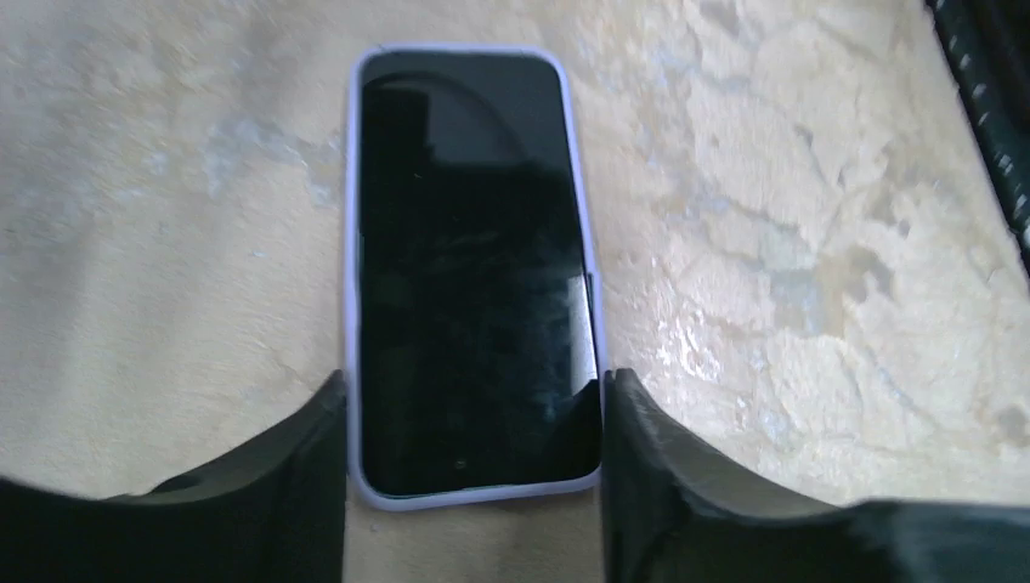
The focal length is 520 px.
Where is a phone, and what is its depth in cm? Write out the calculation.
Location: (474, 333)
Opposite edges: (346, 279), (596, 270)
Size in pixels = √((596 − 346)² + (279 − 270)²) = 250 px
True size ≈ 8.0 cm
Depth = focal length × true size / size in pixels = 520 × 8.0 / 250 = 16.6 cm
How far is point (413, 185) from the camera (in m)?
0.176
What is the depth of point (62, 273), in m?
0.162
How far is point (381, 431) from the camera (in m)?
0.101
